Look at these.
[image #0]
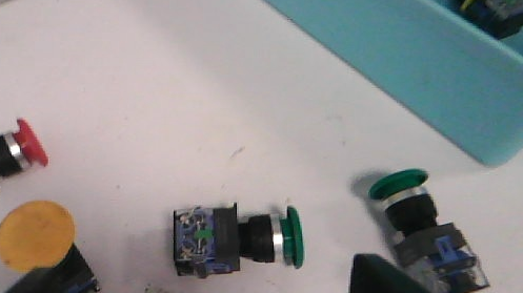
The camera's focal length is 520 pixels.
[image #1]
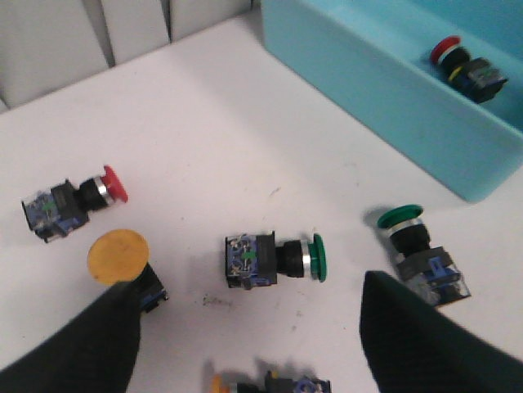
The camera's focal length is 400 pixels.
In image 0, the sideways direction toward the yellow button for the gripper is left.
